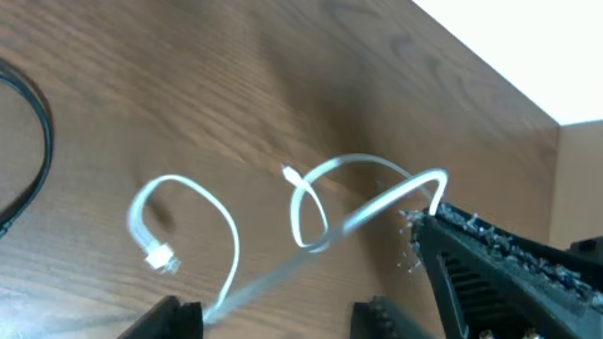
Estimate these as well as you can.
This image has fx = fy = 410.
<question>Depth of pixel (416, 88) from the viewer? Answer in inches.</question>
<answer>26.0 inches.</answer>
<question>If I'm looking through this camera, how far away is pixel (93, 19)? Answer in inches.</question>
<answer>14.9 inches.</answer>
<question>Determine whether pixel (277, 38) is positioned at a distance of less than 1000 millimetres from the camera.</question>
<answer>Yep.</answer>
